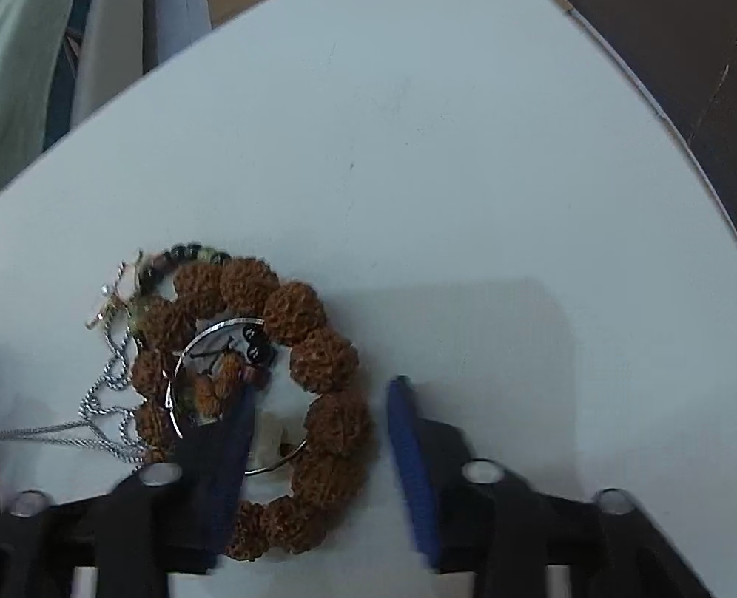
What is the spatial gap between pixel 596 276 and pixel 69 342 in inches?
8.39

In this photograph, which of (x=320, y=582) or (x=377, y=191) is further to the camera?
(x=377, y=191)

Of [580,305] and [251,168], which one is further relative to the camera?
[251,168]

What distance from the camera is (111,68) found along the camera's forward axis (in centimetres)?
64.6

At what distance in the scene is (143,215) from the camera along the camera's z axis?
182 millimetres

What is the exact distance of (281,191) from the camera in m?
0.162

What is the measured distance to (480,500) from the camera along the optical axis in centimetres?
7.5

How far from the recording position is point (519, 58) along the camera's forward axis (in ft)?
0.477

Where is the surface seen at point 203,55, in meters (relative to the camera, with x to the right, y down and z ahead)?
(-0.084, -0.127, 0.201)

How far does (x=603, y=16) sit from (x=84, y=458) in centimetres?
85.7

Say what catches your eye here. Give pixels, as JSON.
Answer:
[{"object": "silver bangle", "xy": [209, 357]}, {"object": "brown bead bracelet", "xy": [312, 357]}, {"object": "chain", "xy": [83, 420]}]

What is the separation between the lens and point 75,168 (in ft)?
0.688

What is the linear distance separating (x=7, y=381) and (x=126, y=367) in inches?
3.94

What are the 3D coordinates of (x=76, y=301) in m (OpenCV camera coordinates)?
(-0.136, 0.003, 0.182)

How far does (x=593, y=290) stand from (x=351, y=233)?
0.079 meters

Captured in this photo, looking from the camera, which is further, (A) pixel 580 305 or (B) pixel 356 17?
(B) pixel 356 17

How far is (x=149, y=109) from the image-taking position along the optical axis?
0.201 m

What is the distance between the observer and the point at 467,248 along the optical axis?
0.136m
